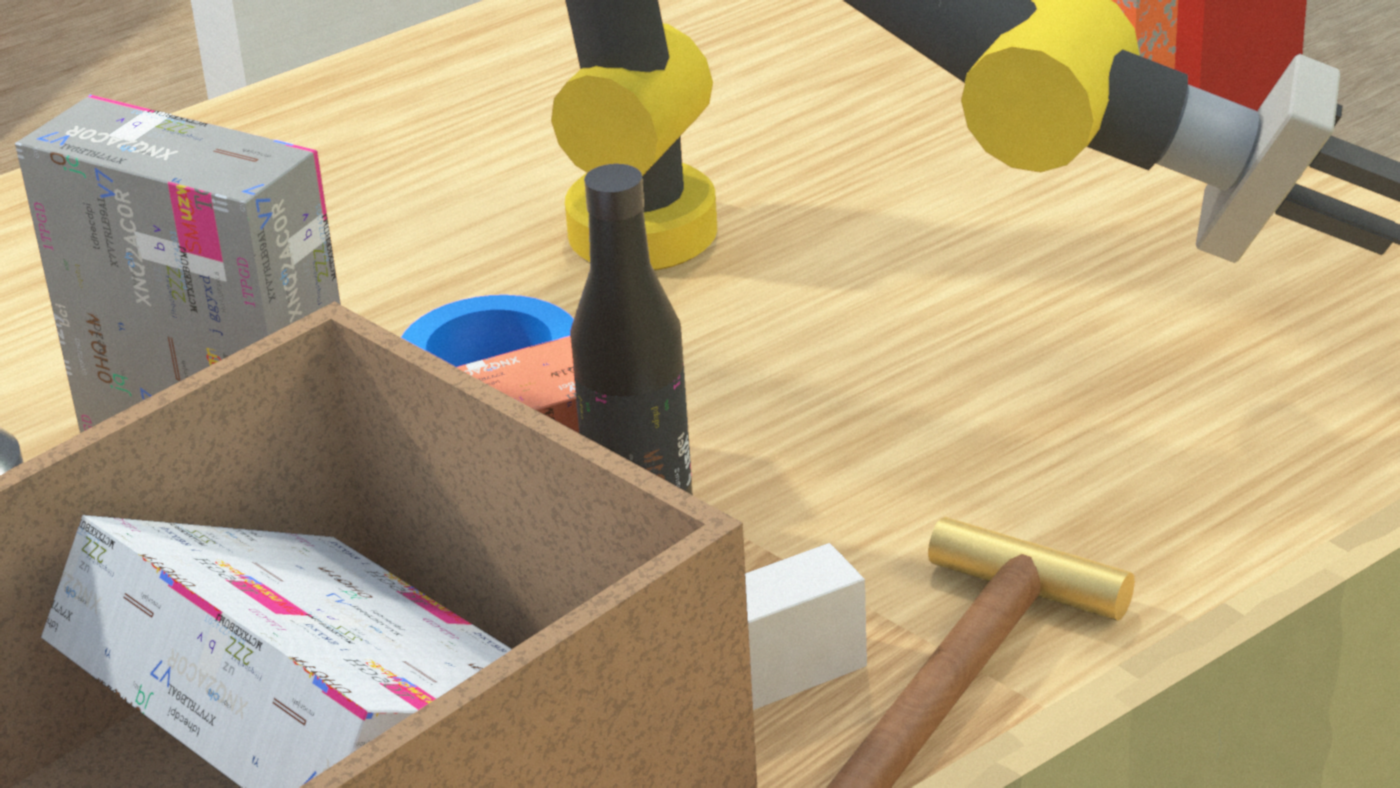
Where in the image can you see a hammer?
(978, 634)

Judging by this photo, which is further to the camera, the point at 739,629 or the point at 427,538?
the point at 427,538

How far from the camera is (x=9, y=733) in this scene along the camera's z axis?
1.320 meters

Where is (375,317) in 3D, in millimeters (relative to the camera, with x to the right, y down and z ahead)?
(-210, -49, 1702)

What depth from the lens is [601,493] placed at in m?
1.260

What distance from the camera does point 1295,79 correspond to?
4.738ft

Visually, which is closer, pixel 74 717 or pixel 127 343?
pixel 74 717

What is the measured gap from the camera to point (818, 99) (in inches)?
75.62

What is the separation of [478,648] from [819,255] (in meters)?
0.523

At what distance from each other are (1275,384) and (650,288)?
0.424 metres

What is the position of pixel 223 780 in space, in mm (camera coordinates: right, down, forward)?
(-241, 195, 1330)

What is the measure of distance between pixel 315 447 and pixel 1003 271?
0.516 meters

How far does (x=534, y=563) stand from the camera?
1.335 meters

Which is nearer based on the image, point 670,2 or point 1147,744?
point 1147,744

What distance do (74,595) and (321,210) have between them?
280 mm

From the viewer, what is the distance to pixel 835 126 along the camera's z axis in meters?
1.885

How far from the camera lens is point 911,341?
164.4 cm

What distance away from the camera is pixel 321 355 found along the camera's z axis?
4.528 ft
